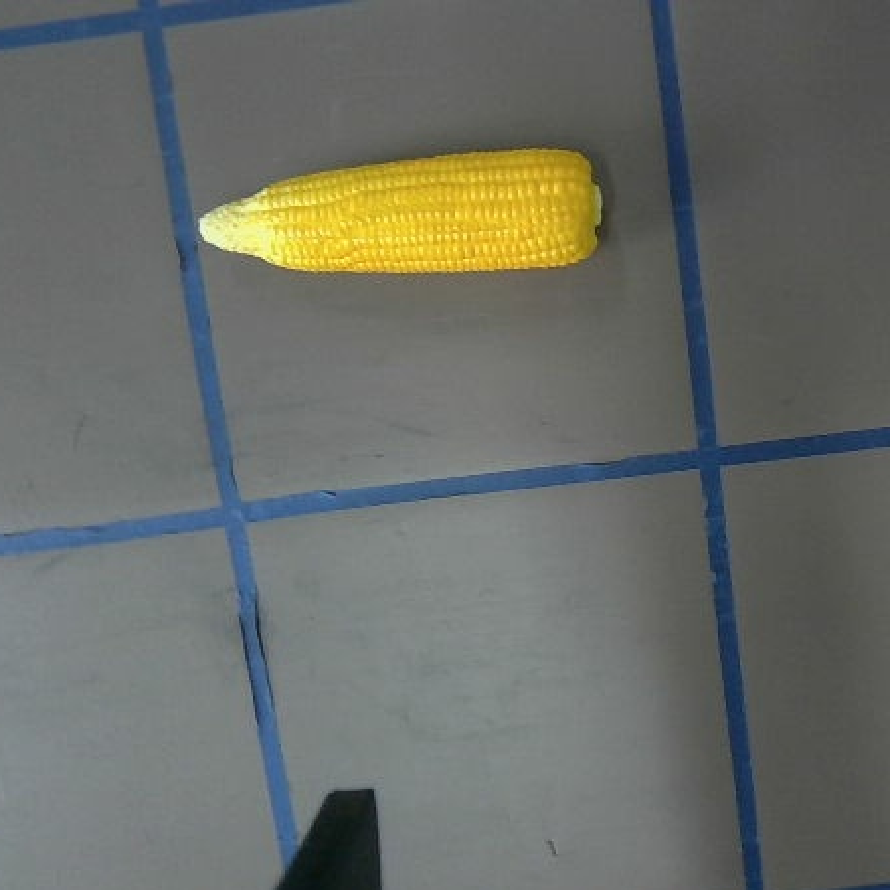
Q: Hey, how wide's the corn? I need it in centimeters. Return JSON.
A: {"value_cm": 4.9}
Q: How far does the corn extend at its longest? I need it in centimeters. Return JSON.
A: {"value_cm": 18.5}
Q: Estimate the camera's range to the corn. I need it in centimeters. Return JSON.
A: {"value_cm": 39.8}
